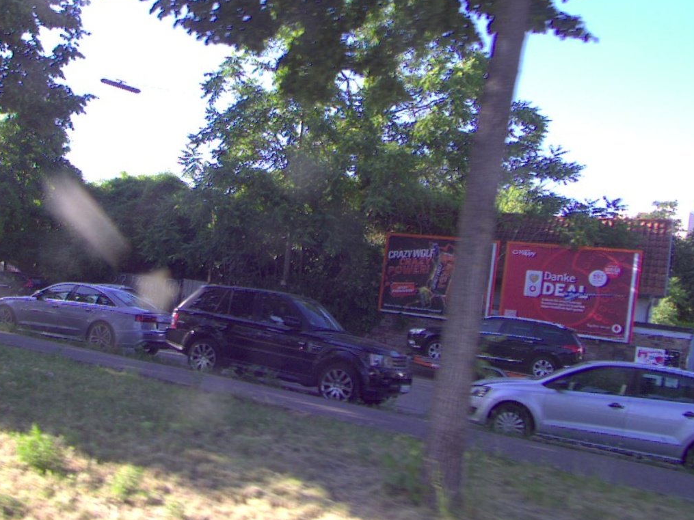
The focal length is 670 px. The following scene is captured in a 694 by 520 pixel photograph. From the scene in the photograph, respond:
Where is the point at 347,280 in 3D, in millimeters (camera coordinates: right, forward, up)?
(-27, 24579, -707)

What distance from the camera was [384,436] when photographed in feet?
24.1

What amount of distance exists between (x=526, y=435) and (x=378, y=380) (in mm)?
2329

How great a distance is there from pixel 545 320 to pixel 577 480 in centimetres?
1644

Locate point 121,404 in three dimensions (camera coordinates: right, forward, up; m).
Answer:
(-2.44, 6.98, -1.50)

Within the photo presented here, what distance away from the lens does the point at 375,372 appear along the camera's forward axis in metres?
11.2

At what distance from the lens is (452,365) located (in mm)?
4821

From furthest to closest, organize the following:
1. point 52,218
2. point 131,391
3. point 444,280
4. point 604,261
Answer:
point 52,218, point 444,280, point 604,261, point 131,391

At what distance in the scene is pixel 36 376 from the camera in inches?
311

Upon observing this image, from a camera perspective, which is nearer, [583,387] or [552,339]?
[583,387]

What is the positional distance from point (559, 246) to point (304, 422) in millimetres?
20383

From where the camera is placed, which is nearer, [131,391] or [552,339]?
[131,391]

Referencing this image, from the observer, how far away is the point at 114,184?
111 ft

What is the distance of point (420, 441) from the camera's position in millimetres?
7382

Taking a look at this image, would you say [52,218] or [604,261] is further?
[52,218]

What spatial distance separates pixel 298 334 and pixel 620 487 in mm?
6137

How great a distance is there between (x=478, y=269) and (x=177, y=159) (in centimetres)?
2295

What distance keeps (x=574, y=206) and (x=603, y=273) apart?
3237 mm

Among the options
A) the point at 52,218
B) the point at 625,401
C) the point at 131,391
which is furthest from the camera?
the point at 52,218

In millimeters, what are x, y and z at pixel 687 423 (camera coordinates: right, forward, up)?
(4397, 9631, -2087)

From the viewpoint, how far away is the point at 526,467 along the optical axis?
22.4 feet

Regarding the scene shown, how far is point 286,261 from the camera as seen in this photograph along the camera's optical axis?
84.5ft

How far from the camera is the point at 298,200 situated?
68.8 feet
